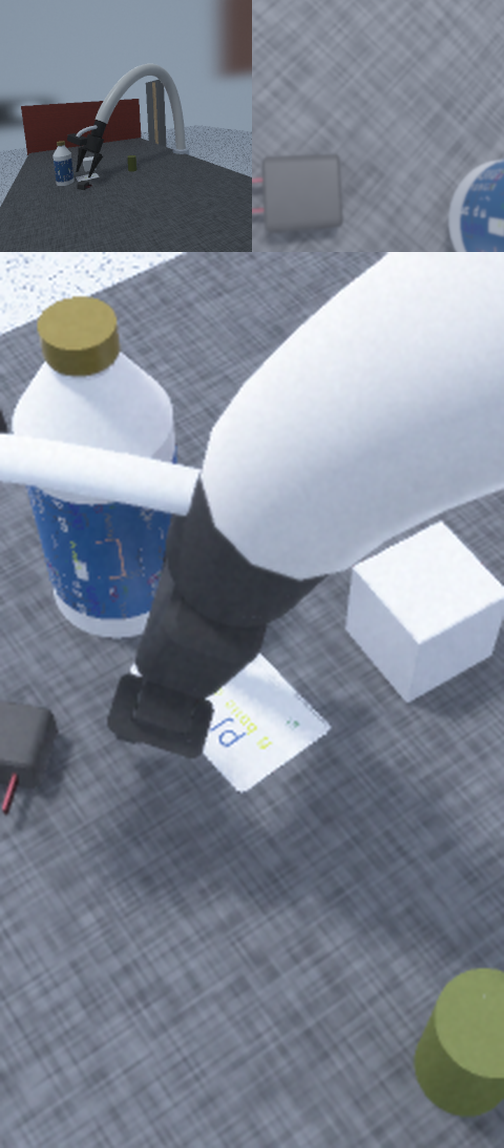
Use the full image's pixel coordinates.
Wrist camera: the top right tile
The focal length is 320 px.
nearer to lens (the spot at x=361, y=59 / the plug at pixel x=297, y=193):
the plug at pixel x=297, y=193
the spot at x=477, y=216 distance from the plug at pixel x=297, y=193:
7.6 cm
range to the spot at x=256, y=150:
15.7 cm
the spot at x=455, y=92 observed depth:
17.8 cm
